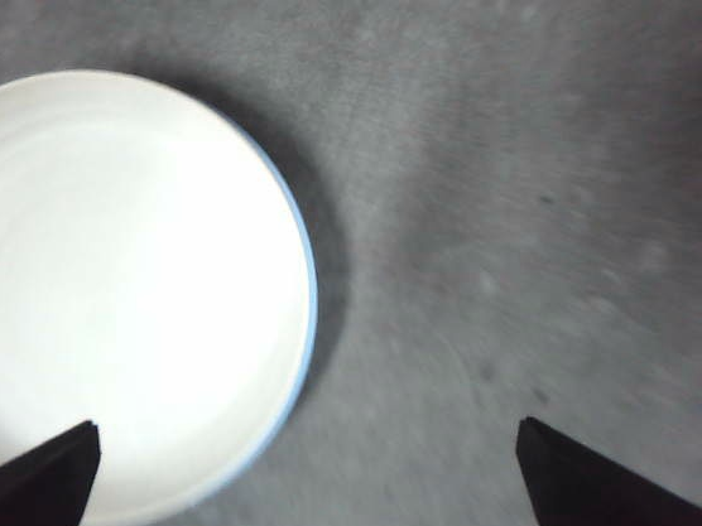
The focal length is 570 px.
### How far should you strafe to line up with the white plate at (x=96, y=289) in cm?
left by 10.1

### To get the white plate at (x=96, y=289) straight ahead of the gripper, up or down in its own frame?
down

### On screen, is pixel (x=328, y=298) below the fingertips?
no

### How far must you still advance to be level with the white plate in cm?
15.0

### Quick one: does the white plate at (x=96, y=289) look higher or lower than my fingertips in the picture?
higher

